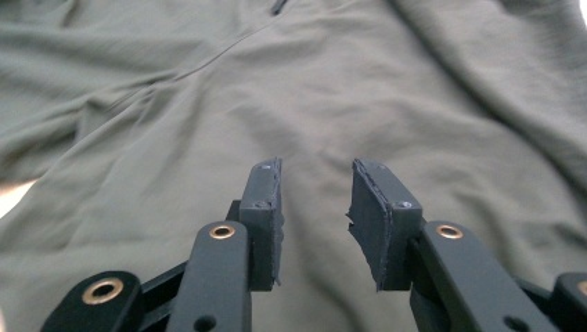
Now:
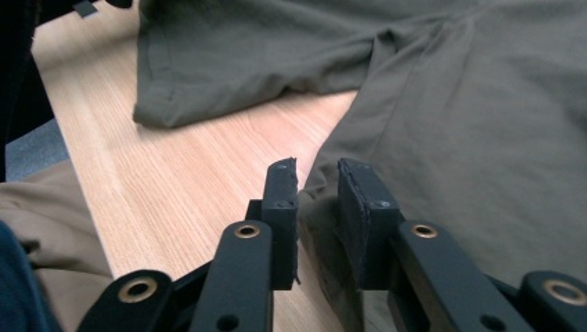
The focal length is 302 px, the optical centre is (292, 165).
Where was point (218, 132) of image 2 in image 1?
out of view
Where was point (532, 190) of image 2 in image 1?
hidden
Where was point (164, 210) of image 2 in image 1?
out of view
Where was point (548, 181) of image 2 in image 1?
hidden
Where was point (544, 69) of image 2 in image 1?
[268, 123]
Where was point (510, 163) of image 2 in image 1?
hidden
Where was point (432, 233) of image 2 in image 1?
on the gripper
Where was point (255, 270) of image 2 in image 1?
on the gripper
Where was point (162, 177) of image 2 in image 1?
out of view
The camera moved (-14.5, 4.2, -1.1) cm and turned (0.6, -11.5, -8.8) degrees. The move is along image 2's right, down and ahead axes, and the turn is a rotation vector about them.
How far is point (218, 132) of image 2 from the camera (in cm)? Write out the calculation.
In image 1: out of view, so can't triangulate
Estimated depth ≈ 21.7 cm
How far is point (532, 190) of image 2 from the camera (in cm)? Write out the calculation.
In image 1: hidden, so can't triangulate
Estimated depth ≈ 15.6 cm
